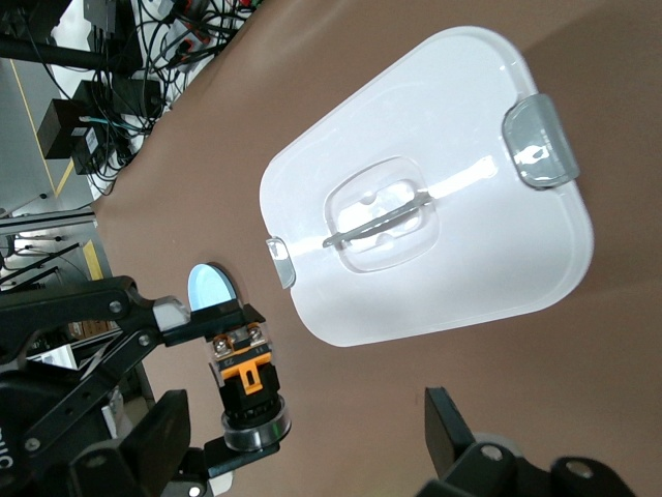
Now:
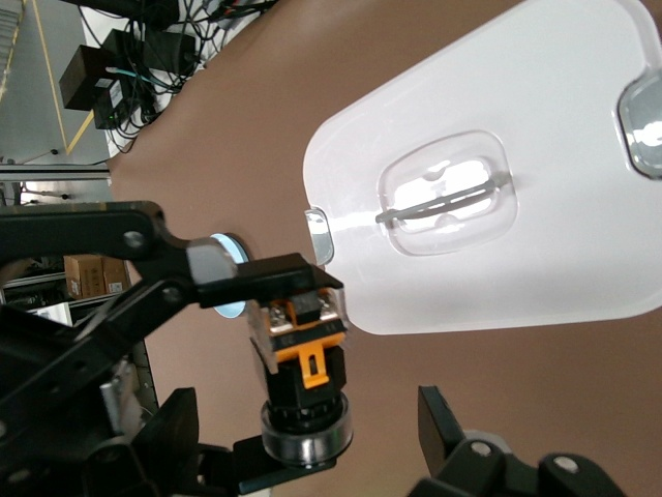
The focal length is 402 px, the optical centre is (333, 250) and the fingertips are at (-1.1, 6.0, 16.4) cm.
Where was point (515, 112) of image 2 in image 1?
[426, 139]
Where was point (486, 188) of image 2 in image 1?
[412, 208]
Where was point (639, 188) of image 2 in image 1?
[530, 198]
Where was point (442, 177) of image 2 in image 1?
[375, 200]
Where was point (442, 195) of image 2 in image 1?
[377, 216]
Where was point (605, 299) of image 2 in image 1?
[521, 296]
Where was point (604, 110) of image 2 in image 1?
[493, 134]
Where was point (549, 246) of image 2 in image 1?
[469, 254]
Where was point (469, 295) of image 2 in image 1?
[412, 304]
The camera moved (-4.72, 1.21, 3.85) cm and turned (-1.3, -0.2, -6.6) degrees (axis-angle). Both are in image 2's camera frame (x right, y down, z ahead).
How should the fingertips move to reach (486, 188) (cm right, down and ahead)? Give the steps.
Same point in image 1: (412, 208)
Lens distortion: small
Corrected for the turn = (412, 208) rotated by (1.3, 0.2, 6.6) degrees = (418, 208)
Parallax in x = 418 - 486 = -68 px
Pixels from centre = 418 - 333 = 85 px
Depth = (focal length · move right - pixels from centre · move ahead) / parallax = (402 · (-4.72) - 85 · 3.85) / (-68) = (-1897.44 - 327.25) / (-68) = -2224.69 / (-68) = 32.7 cm
Right of the camera = (x - centre x) · depth / focal length = (486 - 333) · 32.7 / 402 = 12.4 cm
Down from the camera = (y - centre y) · depth / focal length = (188 - 250) · 32.7 / 402 = -5.0 cm
Offset = (right, down, depth) - fingertips = (12.4, -5.0, 32.7) - (-1.1, 6.0, 16.4) = (13.5, -11.0, 16.3) cm
Between the fingers? no
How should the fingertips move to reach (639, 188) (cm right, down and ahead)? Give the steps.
Same point in image 1: (530, 198)
Lens distortion: small
Corrected for the turn = (530, 198) rotated by (1.3, 0.2, 6.6) degrees = (537, 212)
Parallax in x = 537 - 639 = -102 px
Pixels from centre = 537 - 333 = 204 px
Depth = (focal length · move right - pixels from centre · move ahead) / parallax = (402 · (-4.72) - 204 · 3.85) / (-102) = (-1897.44 - 785.4) / (-102) = -2682.84 / (-102) = 26.3 cm
Right of the camera ≈ 20.3 cm
Down from the camera ≈ -4.1 cm
Offset = (right, down, depth) - fingertips = (20.3, -4.1, 26.3) - (-1.1, 6.0, 16.4) = (21.4, -10.1, 9.9) cm
Between the fingers? no
